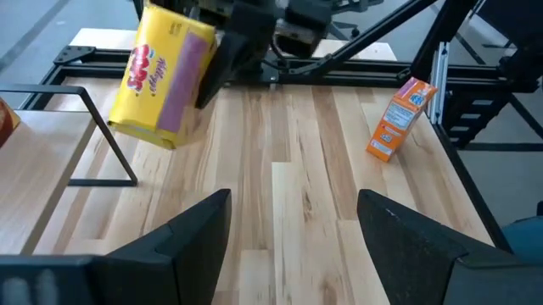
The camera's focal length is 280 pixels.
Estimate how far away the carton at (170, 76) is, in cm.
15.8
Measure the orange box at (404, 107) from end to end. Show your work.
Real span ~ 13.4 cm
Edges: (374, 154), (422, 81)
Span in the image = sqrt((422 - 374)**2 + (154 - 81)**2) = 87 px
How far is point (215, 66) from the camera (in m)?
0.191
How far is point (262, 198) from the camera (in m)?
0.411
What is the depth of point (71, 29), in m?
2.221
